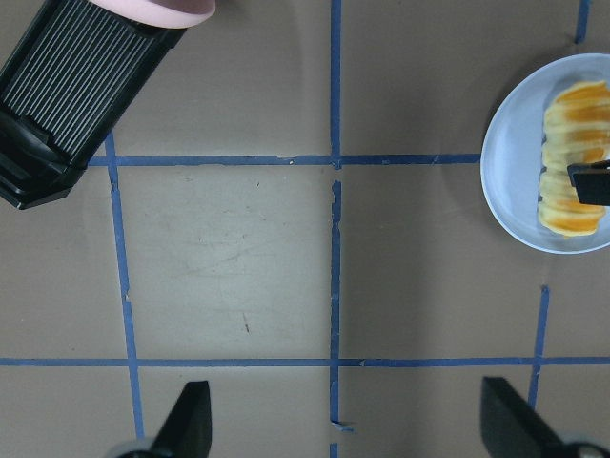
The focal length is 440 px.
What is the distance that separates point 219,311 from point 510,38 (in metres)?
0.422

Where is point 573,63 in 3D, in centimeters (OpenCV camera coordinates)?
(25.6, -16.1, 42.4)

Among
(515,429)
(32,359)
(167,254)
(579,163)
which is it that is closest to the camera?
(515,429)

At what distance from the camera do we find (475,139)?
1.519 ft

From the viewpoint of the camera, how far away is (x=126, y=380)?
53.2cm

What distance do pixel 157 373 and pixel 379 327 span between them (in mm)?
270

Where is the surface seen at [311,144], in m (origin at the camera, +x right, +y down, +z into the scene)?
(0.004, -0.091, 0.465)

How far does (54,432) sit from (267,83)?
0.498 metres

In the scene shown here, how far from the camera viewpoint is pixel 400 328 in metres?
0.514

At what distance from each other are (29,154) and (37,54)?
0.095 m

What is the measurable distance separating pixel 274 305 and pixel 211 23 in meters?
0.306

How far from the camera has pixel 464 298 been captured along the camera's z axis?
50.5 centimetres

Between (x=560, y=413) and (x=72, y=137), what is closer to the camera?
(x=72, y=137)

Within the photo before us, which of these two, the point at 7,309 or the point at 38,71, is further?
the point at 7,309

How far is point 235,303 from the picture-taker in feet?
1.668

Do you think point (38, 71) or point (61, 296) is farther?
point (61, 296)

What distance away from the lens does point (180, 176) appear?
0.474 metres

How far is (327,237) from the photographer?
489mm

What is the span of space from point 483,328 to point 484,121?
0.234 meters

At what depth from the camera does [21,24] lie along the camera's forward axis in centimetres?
43.7

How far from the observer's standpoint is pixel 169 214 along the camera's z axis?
1.587 feet

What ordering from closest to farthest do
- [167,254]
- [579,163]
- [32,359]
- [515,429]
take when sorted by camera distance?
1. [515,429]
2. [579,163]
3. [167,254]
4. [32,359]

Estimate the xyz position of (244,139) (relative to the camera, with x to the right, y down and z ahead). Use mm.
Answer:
(-66, -96, 464)
